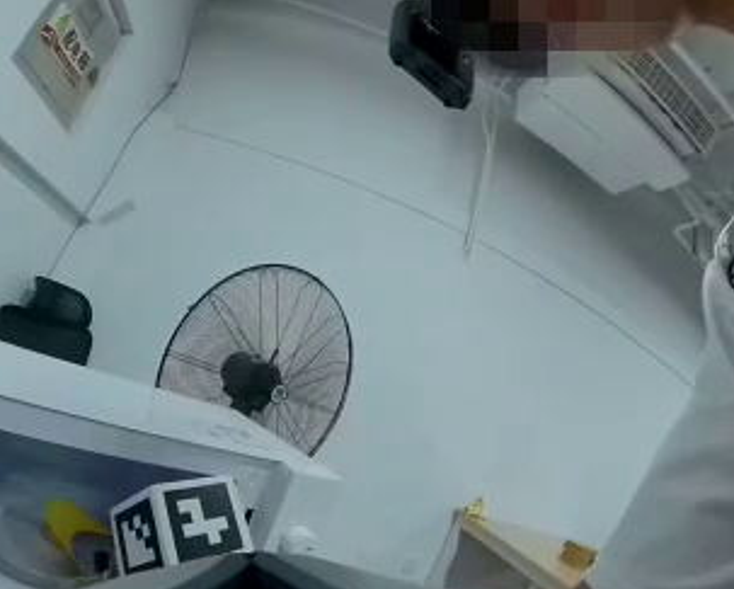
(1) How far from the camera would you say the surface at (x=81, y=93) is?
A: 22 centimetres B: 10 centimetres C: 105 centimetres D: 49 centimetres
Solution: C: 105 centimetres
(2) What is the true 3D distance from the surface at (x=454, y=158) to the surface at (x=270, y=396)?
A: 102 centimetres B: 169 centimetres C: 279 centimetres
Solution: B: 169 centimetres
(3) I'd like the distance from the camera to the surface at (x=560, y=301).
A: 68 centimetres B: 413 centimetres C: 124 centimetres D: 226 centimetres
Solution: D: 226 centimetres
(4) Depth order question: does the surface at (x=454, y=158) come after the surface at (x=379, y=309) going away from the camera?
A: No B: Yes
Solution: B: Yes
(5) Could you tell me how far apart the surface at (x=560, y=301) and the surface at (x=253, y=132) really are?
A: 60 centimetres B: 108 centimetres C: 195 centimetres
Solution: C: 195 centimetres
